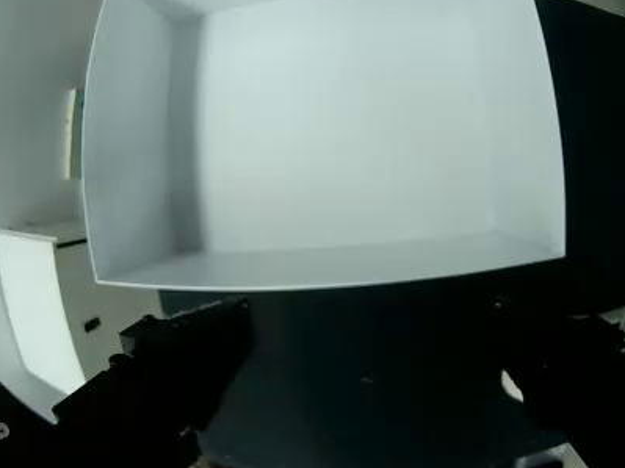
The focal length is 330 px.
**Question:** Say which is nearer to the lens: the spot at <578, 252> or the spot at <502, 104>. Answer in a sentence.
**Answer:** Out of the spot at <578, 252> and the spot at <502, 104>, closest to the camera is the spot at <502, 104>.

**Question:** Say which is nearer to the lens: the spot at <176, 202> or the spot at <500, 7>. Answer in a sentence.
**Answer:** Out of the spot at <176, 202> and the spot at <500, 7>, closest to the camera is the spot at <500, 7>.

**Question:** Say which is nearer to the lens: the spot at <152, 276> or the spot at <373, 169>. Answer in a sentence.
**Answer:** Out of the spot at <152, 276> and the spot at <373, 169>, closest to the camera is the spot at <152, 276>.

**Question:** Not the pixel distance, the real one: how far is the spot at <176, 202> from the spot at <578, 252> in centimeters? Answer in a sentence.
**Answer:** The 3D distance between the spot at <176, 202> and the spot at <578, 252> comes to 48.8 cm.

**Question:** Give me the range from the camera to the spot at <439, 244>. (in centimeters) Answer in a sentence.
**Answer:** Judging by eye, the spot at <439, 244> is 29.6 cm from the camera.

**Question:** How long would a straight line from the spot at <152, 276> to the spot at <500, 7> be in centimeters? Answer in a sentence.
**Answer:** The spot at <152, 276> and the spot at <500, 7> are 38.8 cm apart.

